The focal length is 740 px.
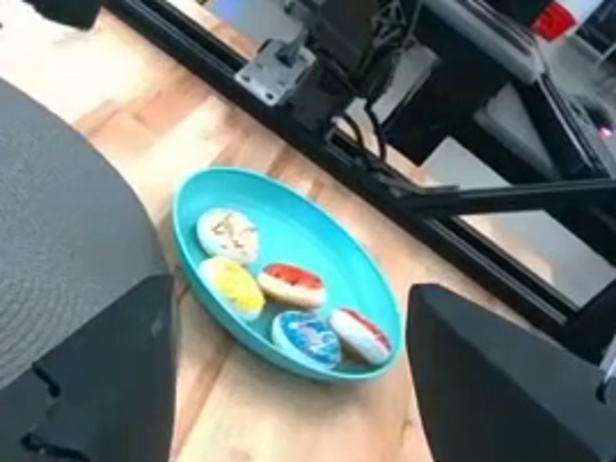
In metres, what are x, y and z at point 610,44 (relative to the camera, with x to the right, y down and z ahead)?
(1.547, -0.968, 3.925)

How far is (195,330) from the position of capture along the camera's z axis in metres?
0.470

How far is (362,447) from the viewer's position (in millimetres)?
492

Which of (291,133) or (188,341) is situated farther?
(291,133)

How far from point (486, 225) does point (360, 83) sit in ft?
0.816

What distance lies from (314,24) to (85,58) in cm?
21.2

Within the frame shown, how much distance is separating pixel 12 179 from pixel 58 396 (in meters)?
0.429

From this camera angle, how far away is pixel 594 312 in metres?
0.773

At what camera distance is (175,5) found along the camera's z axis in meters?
0.794

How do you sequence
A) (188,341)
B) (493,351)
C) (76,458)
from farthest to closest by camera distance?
1. (188,341)
2. (493,351)
3. (76,458)

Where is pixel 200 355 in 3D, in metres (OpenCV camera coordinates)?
(-0.067, 0.076, 0.456)

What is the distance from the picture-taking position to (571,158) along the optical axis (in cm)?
101.7

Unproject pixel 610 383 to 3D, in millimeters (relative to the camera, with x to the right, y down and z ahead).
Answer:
(31, 15, 80)

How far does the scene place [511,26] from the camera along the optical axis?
1070 millimetres

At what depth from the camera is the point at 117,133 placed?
57.6cm

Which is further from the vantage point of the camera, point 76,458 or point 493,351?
point 493,351

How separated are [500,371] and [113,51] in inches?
25.50

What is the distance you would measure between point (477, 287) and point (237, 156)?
290 millimetres

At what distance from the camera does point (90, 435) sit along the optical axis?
0.062 m

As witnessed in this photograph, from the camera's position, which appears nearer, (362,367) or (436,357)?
(436,357)

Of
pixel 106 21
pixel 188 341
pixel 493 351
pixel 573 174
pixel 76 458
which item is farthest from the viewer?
pixel 573 174

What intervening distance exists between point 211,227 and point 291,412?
14.0cm

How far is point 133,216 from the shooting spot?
513 mm
